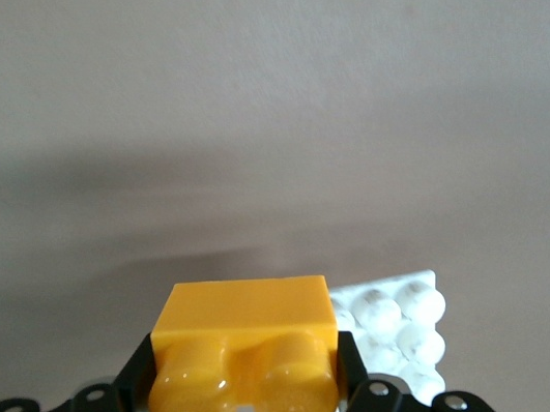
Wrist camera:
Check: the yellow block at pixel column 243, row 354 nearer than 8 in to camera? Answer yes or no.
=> Yes.
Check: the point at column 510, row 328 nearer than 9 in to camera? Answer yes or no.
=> No.
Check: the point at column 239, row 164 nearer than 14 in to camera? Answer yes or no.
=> Yes.
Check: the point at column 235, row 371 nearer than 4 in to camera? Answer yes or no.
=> No.
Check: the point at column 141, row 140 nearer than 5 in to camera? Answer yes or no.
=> No.
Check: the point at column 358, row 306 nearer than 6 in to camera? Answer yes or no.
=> No.
